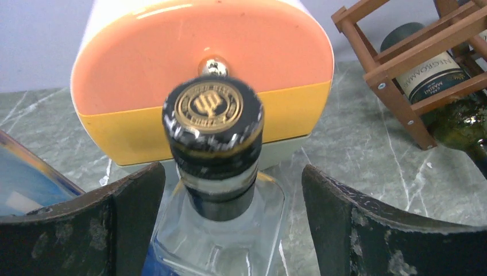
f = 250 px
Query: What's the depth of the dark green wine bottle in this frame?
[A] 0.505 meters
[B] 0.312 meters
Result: [B]
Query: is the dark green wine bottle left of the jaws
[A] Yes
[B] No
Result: [B]
